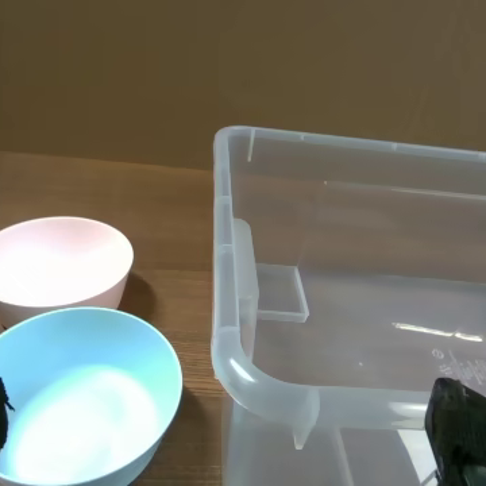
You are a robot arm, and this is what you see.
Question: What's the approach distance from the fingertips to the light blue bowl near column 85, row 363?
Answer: ~16.1 cm

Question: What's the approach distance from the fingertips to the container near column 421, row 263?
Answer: ~30.5 cm

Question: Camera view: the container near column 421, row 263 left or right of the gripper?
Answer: Right

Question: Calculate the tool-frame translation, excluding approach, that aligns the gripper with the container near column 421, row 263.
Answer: Right 19.7 cm and down 13.3 cm

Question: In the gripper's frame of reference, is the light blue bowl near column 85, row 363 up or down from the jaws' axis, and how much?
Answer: Down 13.2 cm

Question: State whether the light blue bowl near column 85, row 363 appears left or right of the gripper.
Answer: Left

